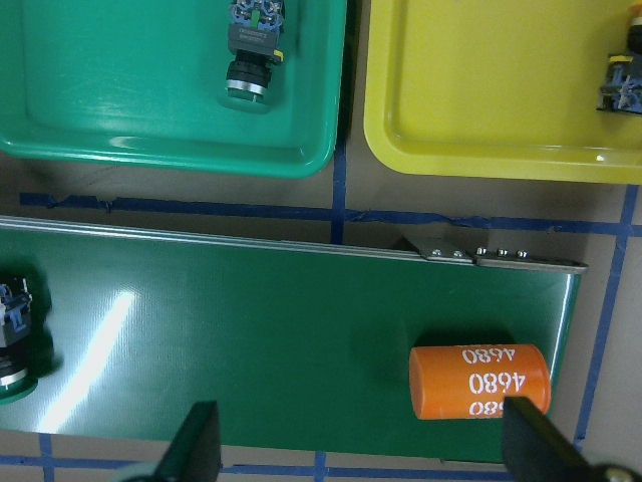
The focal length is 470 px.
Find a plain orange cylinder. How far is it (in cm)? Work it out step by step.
Pixel: (457, 382)
Edges: (410, 384), (549, 379)
Size in pixels = sqrt((549 - 410)^2 + (384 - 379)^2) = 139 px
Physical size: about 8.3 cm
Depth = focal length * physical size / size in pixels = 470 * 8.3 / 139 = 28.1 cm
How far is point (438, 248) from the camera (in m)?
0.336
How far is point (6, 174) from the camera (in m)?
0.358
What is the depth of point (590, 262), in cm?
38.9
